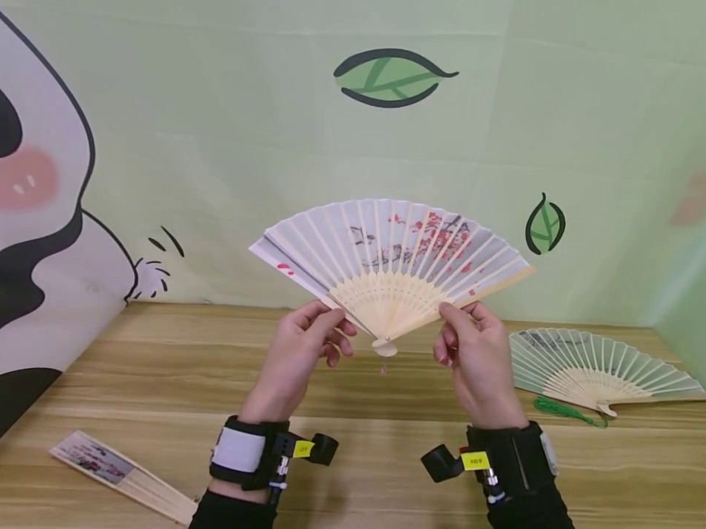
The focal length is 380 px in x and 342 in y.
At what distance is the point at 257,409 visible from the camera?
0.352m

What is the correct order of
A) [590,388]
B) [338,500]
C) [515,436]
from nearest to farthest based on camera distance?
1. [515,436]
2. [338,500]
3. [590,388]

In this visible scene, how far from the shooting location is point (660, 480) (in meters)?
0.442

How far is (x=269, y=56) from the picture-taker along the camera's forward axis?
418 mm

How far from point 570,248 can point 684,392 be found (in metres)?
0.303

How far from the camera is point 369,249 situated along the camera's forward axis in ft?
1.448

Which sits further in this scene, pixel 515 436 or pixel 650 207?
pixel 650 207

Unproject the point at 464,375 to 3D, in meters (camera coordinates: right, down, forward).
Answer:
(0.107, 0.119, 0.358)

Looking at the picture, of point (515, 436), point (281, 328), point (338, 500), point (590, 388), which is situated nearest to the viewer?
point (515, 436)

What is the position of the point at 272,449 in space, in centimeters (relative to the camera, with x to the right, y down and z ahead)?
(-7.1, 18.4, 35.0)

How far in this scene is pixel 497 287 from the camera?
41.4 cm

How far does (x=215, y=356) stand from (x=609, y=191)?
2.223ft

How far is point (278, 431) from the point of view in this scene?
1.179 ft

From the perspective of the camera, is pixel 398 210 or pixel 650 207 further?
pixel 650 207

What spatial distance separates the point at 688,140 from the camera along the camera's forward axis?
1.589 ft

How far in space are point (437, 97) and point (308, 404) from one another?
0.483m

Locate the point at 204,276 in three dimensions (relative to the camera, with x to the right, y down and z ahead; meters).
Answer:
(-0.263, 0.023, 0.712)

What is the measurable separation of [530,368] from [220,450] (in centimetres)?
48.2

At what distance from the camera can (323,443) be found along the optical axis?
14.94 inches

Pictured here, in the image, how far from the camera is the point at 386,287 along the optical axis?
42.3 cm

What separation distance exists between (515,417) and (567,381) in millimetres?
325

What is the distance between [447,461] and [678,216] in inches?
22.31

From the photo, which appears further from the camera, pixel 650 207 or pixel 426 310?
pixel 650 207
